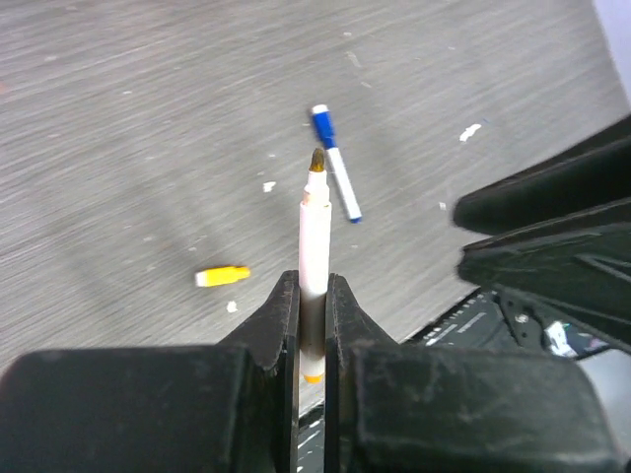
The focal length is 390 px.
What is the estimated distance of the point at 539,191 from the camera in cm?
14.7

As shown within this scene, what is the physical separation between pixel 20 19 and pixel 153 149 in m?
0.124

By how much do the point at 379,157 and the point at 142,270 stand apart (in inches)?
9.23

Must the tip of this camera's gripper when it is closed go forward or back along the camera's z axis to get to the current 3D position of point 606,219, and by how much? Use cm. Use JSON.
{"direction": "back", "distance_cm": 3.8}

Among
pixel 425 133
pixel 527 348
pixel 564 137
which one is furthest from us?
pixel 564 137

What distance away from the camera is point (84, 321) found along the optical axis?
0.280 metres

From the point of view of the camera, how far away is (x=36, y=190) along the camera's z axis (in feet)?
0.894

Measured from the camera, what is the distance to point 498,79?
0.436 meters

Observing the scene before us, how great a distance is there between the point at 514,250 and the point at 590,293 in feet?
0.099

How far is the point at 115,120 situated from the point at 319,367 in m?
0.260

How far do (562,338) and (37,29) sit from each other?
586 mm

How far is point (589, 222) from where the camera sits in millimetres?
114

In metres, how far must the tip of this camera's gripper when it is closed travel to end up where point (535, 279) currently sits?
0.078

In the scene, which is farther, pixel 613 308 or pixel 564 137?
pixel 564 137

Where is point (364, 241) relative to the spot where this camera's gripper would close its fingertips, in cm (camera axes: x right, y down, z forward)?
(4.8, -1.3, 21.6)

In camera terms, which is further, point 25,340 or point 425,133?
point 425,133

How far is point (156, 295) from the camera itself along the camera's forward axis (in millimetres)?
298

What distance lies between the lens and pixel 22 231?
268mm

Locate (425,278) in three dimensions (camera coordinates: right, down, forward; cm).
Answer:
(11.0, 4.0, 38.9)

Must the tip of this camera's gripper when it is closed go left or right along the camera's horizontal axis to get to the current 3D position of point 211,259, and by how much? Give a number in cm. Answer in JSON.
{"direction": "left", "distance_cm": 8.3}

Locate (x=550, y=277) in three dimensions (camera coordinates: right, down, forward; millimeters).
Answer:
(77, 13, 125)

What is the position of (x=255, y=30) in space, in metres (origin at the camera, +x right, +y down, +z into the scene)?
(-0.053, -0.183, 0.336)

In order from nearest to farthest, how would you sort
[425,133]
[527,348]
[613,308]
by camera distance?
[613,308]
[425,133]
[527,348]

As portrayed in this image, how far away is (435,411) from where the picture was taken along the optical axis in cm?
3.2

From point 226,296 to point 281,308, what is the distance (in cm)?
22.2

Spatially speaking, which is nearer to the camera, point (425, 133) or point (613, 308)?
point (613, 308)

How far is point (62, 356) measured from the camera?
35 mm
